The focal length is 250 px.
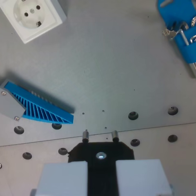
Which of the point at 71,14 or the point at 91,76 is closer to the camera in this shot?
the point at 71,14

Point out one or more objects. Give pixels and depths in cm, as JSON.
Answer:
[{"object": "grey metal table", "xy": [119, 70], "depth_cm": 40.9}]

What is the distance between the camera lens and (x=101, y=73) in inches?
16.18

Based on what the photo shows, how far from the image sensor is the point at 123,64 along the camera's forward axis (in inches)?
15.95

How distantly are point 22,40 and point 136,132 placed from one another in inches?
10.21

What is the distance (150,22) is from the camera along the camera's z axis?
14.90 inches

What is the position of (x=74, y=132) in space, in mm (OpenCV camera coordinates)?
(-43, 65, 462)

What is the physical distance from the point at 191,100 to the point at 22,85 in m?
0.29

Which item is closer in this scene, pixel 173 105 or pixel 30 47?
pixel 30 47

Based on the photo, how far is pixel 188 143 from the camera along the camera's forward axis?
48.3 cm

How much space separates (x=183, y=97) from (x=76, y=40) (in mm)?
209

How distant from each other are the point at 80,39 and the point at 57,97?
0.11 metres

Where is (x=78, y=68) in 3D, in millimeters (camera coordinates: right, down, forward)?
(-32, -49, 405)

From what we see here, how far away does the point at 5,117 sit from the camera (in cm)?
44.1

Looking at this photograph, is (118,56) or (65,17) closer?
(65,17)

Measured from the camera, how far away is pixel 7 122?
447 millimetres

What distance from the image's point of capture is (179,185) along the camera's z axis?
53.6 centimetres

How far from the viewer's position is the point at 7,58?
39.5 cm
